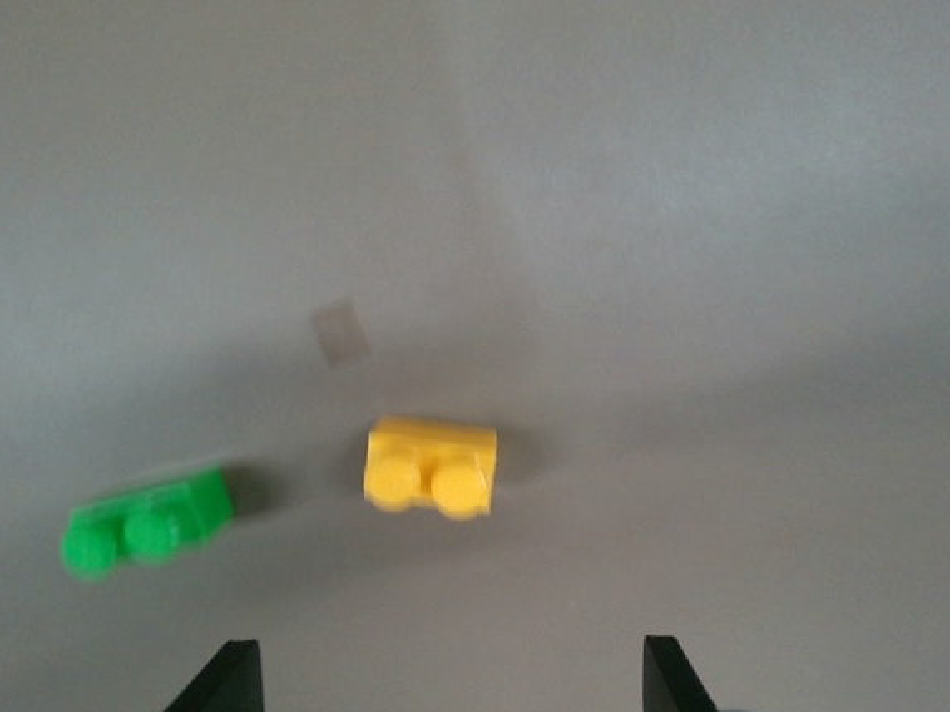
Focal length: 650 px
Is the gap between the fingertips and the yellow block smaller than 14 inches? Answer yes or no.
=> yes
The green two-stud brick: how far in front of the fingers, along the direction the hand points? [inches]
=> 5.5 inches
I need to line up with the green two-stud brick. How far sideways? [inches]
=> left by 6.2 inches
